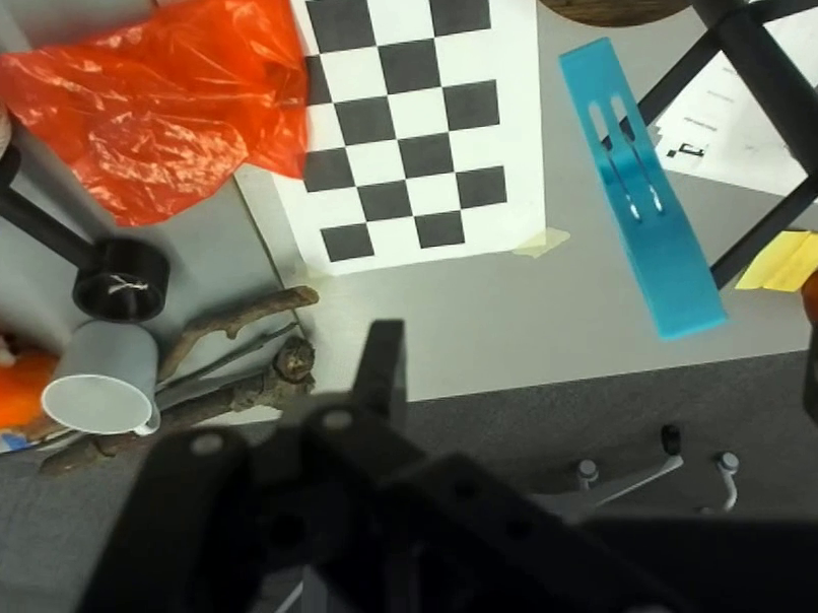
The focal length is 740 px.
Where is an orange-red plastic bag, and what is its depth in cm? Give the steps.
Location: (165, 101)
Edges: (50, 148), (304, 68)
Span in the image = sqrt((304 - 50)^2 + (148 - 68)^2) = 266 px
Real span: about 18.3 cm
Distance = focal length * real span / span in the image = 740 * 18.3 / 266 = 50.9 cm
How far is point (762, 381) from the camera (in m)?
2.005
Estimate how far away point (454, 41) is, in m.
0.518
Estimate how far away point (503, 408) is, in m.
1.981
